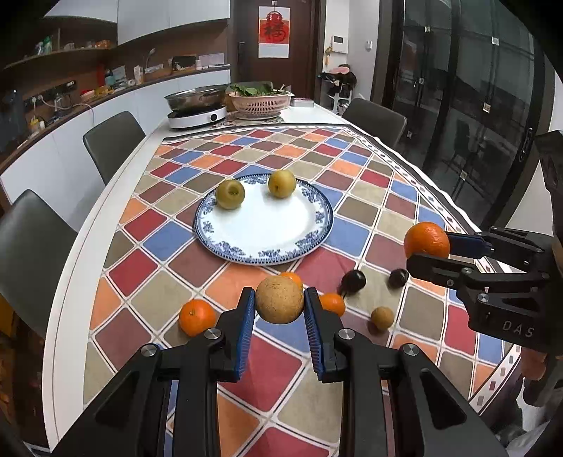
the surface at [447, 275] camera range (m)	0.104
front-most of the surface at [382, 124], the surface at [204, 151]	surface at [204, 151]
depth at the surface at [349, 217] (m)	0.354
